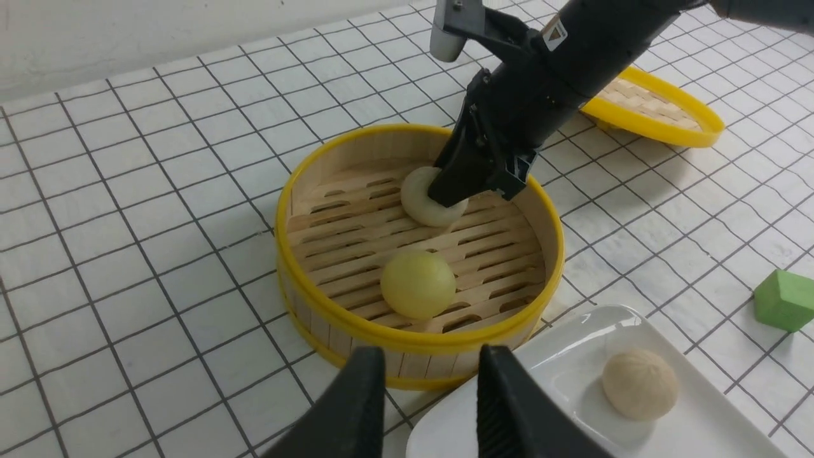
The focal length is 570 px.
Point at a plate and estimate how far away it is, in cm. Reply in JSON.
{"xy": [704, 430], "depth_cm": 42.7}
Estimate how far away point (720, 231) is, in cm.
57.4
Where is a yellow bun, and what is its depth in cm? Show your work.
Position in the image: (416, 275)
Edge pixels: (392, 258), (443, 309)
Apparent size = sqrt((443 - 392)^2 + (309 - 258)^2) = 72 px
True size: about 5.4 cm
Depth = focal length * true size / apparent size = 570 * 5.4 / 72 = 42.8 cm
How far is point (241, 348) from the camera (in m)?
0.429
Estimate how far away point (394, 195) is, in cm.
51.2
